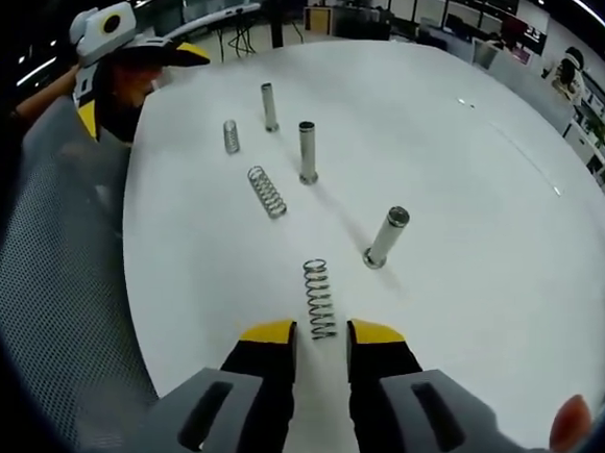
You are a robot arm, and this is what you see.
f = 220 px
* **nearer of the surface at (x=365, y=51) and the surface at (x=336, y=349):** The surface at (x=336, y=349).
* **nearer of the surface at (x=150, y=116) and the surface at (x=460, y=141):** The surface at (x=460, y=141).
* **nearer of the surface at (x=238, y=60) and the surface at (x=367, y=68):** The surface at (x=367, y=68).
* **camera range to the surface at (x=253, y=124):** 25.0 cm.
